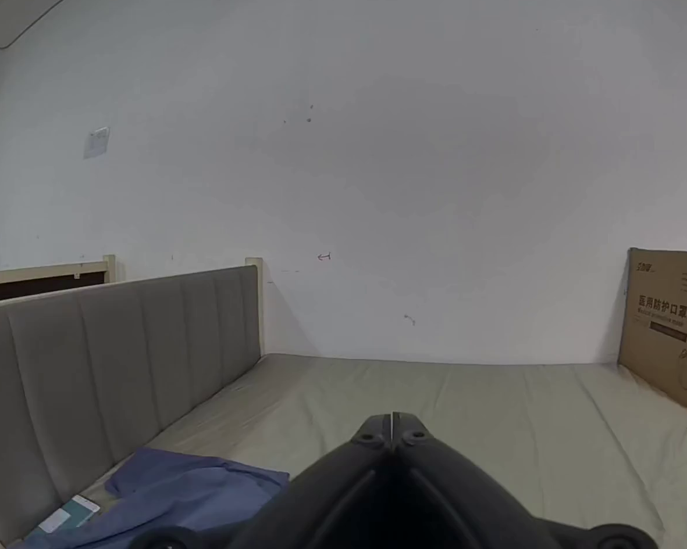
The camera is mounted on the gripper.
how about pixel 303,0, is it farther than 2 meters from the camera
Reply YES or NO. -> NO
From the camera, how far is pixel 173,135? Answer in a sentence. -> From the lens, pixel 173,135 is about 1.366 meters away.
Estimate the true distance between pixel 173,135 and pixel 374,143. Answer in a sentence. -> Measured in 3D, the distance from pixel 173,135 to pixel 374,143 is 0.956 meters.
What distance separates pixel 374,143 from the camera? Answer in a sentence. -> From where the picture was taken, pixel 374,143 is about 1.187 meters away.
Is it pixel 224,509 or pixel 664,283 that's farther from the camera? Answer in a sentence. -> Of the pair pixel 224,509 and pixel 664,283, the one farther out is pixel 664,283.
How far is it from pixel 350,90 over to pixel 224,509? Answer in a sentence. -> From pixel 350,90 to pixel 224,509 it is 1.363 meters.
